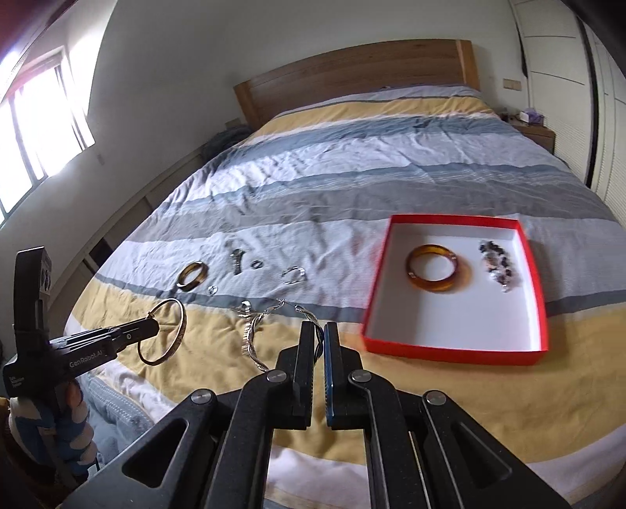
Comparing how far pixel (337, 400) and pixel (472, 408) are from the camera, the farther is pixel (472, 408).
From the viewpoint of this photo, pixel (142, 140) is 4.0 feet away.
From the viewpoint of this photo, pixel (171, 164) is 5.0 feet away.
In terms of distance to the camera, between pixel (311, 112) and pixel (294, 383) the larger belongs to pixel (311, 112).
From the viewpoint of this photo, pixel (126, 227) is 4.1 feet away.
